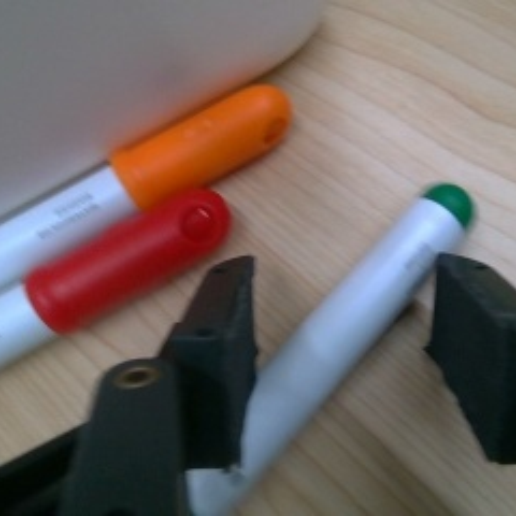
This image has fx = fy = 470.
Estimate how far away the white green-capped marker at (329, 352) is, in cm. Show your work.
Real span ≈ 1.4 cm
Endpoints: (299, 326), (349, 370)
Span in pixels = sqrt((349 - 299)^2 + (370 - 326)^2) = 67 px
Depth = focal length * real span / span in pixels = 470 * 1.4 / 67 = 9.8 cm
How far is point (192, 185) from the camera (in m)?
0.12
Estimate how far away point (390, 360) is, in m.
0.11
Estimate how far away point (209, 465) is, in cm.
7.1
